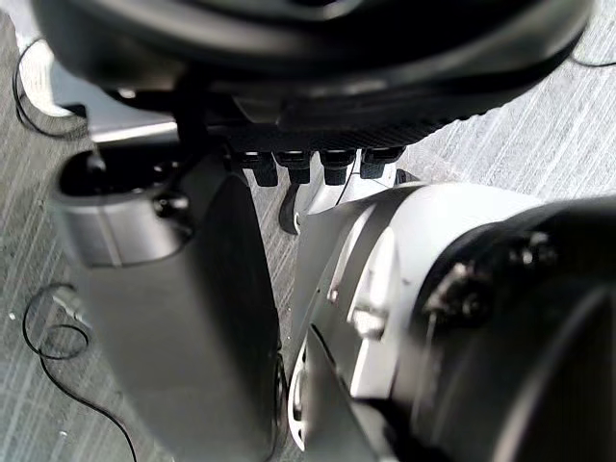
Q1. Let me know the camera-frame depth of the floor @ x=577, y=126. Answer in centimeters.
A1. 65.4 cm

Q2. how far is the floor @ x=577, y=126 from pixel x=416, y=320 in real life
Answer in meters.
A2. 0.858 m

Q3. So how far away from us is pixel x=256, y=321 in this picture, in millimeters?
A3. 61 mm

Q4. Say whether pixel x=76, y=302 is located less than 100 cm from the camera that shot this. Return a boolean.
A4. true

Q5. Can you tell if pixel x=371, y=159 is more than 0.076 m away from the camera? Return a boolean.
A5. true

